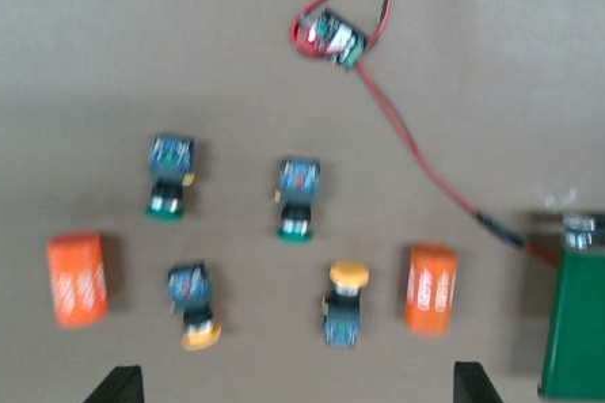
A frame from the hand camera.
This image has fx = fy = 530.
1. What forward distance along the tool axis separates the fingertips from the orange cylinder at (432, 262)? In cm, please.
32.8 cm
2. Is the orange cylinder at (432, 262) left or right of the robot hand?
right
